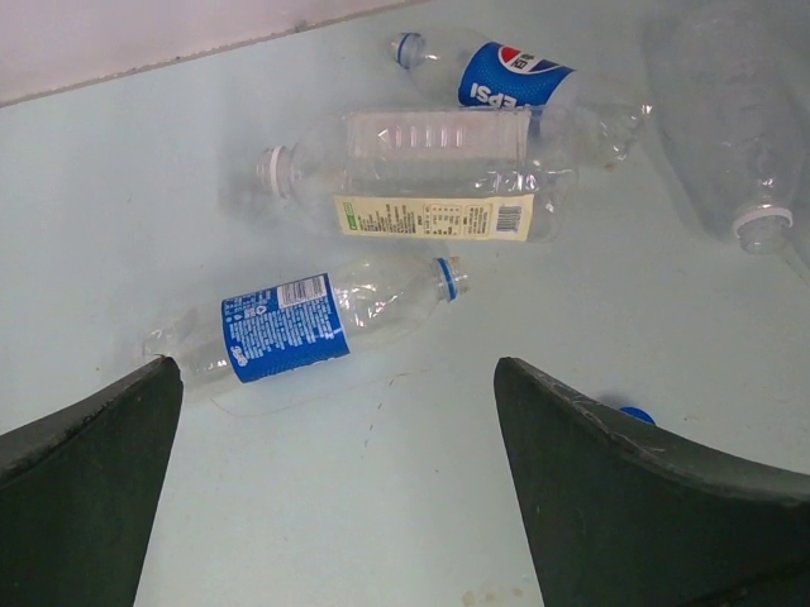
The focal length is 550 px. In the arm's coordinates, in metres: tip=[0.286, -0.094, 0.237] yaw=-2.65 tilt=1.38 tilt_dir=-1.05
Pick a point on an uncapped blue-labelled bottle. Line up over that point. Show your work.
Uncapped blue-labelled bottle: at (289, 326)
Spot straight below the gripper: (394, 498)
Gap right in the image ≈ -0.059 m
Gap up in the image ≈ 0.100 m
Image right, in the arm's axes = (cos(yaw), sin(yaw)) = (cos(-2.65), sin(-2.65)) = (-0.882, -0.472)
Image up, in the arm's axes = (-sin(yaw), cos(yaw)) = (0.472, -0.882)
Move = gap right × image right + gap up × image up = -0.059 × (-0.882, -0.472) + 0.100 × (0.472, -0.882) = (0.099, -0.060) m
Target = tip + move = (0.286, -0.094) + (0.099, -0.060) = (0.385, -0.154) m
Length of the move = √(0.099² + (-0.060)²) = 0.116 m
Lined up before the move (within 0.02 m)? 0.116 ≥ 0.02, so no
